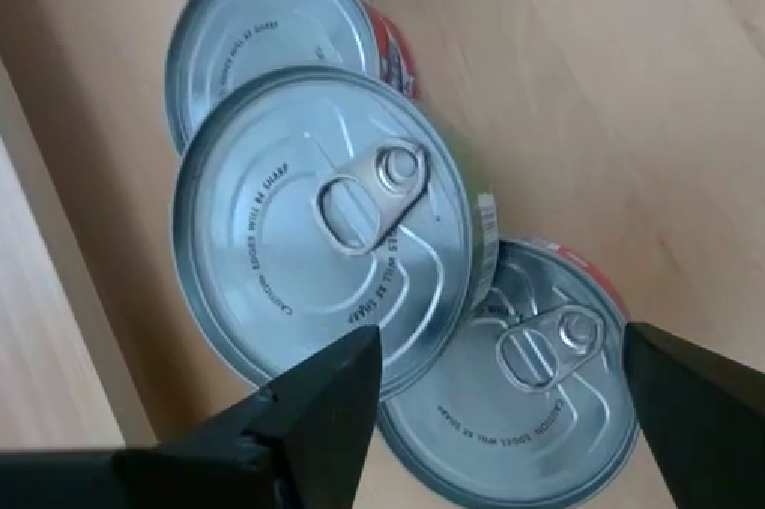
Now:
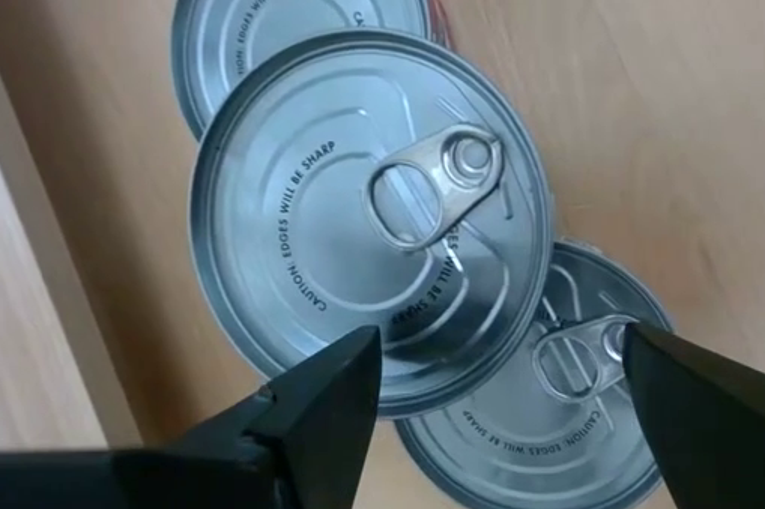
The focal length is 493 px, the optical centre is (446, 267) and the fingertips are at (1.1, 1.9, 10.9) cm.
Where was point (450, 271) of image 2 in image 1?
[393, 271]
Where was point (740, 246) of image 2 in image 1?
[698, 235]
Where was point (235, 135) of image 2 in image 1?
[207, 165]
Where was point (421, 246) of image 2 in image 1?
[366, 251]
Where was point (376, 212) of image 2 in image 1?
[326, 223]
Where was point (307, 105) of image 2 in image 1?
[263, 133]
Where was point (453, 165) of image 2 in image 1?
[386, 176]
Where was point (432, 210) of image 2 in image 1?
[371, 218]
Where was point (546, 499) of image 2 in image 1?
[520, 488]
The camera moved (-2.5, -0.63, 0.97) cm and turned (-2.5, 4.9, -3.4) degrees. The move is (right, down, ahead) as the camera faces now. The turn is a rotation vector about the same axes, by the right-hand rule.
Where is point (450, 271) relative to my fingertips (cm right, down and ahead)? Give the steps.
In image 1: (393, 271)
Lens distortion: small
Corrected for the turn = (393, 271) rotated by (2.5, -4.9, 3.4) degrees = (350, 245)
Disparity in x = 350 - 450 = -100 px
Pixels from centre = 350 - 446 = -96 px
Depth = (focal length * move right - pixels from centre * move ahead) / disparity = (493 * (-2.5) - (-96) * 0.97) / (-100) = (-1232.5 - (-93.12)) / (-100) = -1139.38 / (-100) = 11.4 cm
Right of the camera = (x - centre x) * depth / focal length = (450 - 446) * 11.4 / 493 = 0.1 cm
Down from the camera = (y - centre y) * depth / focal length = (271 - 267) * 11.4 / 493 = 0.1 cm
Offset = (right, down, depth) - fingertips = (0.1, 0.1, 11.4) - (1.1, 1.9, 10.9) = (-1.0, -1.8, 0.5) cm
Would closing now pinch that exact spot? maybe
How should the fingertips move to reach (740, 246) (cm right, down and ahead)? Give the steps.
In image 1: (698, 235)
Lens distortion: small
Corrected for the turn = (698, 235) rotated by (2.5, -4.9, 3.4) degrees = (650, 228)
Disparity in x = 650 - 740 = -90 px
Pixels from centre = 650 - 446 = 204 px
Depth = (focal length * move right - pixels from centre * move ahead) / disparity = (493 * (-2.5) - 204 * 0.97) / (-90) = (-1232.5 - 197.88) / (-90) = -1430.38 / (-90) = 15.9 cm
Right of the camera = (x - centre x) * depth / focal length = (740 - 446) * 15.9 / 493 = 9.5 cm
Down from the camera = (y - centre y) * depth / focal length = (246 - 267) * 15.9 / 493 = -0.7 cm
Offset = (right, down, depth) - fingertips = (9.5, -0.7, 15.9) - (1.1, 1.9, 10.9) = (8.4, -2.6, 5.0) cm
Would closing now pinch that exact spot? no
